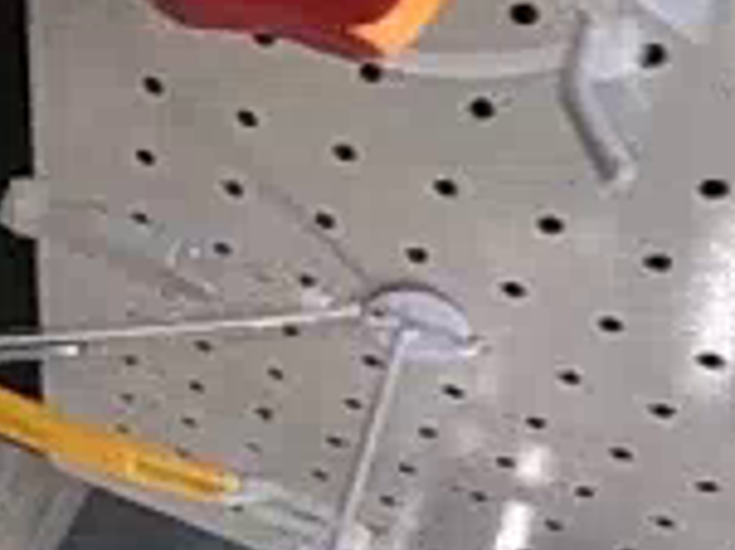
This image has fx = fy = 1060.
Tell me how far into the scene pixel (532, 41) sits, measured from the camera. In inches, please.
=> about 10.4 inches
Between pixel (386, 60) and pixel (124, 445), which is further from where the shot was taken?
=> pixel (124, 445)
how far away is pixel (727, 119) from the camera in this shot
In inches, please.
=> about 10.5 inches
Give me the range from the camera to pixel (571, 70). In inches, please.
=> about 6.2 inches
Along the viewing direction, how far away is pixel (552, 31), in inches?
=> about 10.2 inches
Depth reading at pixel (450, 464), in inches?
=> about 15.9 inches
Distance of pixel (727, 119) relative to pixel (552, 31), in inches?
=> about 1.7 inches
